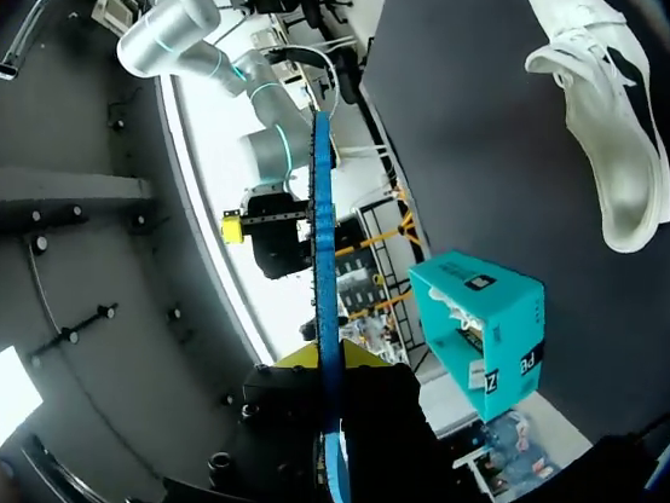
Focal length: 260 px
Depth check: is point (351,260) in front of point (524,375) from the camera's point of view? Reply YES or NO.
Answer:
NO
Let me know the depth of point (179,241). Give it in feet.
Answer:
9.3 ft
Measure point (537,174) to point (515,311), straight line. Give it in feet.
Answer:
0.8 ft
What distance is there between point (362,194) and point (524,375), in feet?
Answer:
9.5 ft
